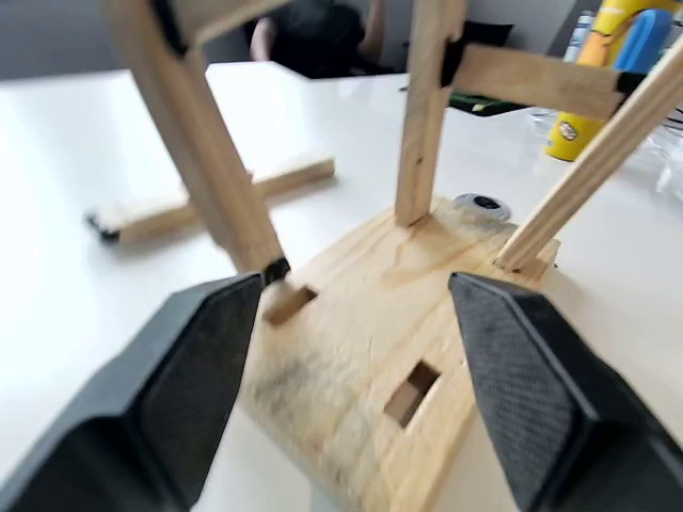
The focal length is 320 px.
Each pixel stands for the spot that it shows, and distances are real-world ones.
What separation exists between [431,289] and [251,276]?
0.448 ft

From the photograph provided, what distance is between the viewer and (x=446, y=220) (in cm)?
26.2

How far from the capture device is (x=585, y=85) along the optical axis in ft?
0.505

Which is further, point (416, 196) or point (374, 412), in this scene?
point (416, 196)

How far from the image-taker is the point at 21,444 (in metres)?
0.147

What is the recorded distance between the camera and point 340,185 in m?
0.363

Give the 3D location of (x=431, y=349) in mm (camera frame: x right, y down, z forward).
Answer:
(45, 40, 169)

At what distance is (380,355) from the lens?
0.165 metres

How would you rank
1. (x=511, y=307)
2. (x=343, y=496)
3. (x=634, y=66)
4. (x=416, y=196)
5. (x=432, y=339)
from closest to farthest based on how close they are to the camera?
(x=511, y=307) → (x=343, y=496) → (x=432, y=339) → (x=416, y=196) → (x=634, y=66)

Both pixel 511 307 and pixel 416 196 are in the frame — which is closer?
pixel 511 307

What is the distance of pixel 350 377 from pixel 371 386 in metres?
0.011

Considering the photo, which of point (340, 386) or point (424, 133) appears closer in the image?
point (340, 386)

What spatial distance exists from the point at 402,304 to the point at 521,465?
130 mm

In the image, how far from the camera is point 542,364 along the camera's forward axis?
0.189ft

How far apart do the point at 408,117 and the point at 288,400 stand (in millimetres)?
178

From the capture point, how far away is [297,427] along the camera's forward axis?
0.136m

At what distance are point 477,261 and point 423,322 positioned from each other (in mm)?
73

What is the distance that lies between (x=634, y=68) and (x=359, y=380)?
455 millimetres

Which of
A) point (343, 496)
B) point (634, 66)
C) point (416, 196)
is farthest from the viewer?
point (634, 66)

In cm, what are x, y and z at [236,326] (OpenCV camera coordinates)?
(-2.8, 1.4, 8.2)

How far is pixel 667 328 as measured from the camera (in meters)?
0.220

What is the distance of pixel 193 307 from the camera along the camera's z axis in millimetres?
67

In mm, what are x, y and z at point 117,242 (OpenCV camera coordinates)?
(-184, -25, 262)
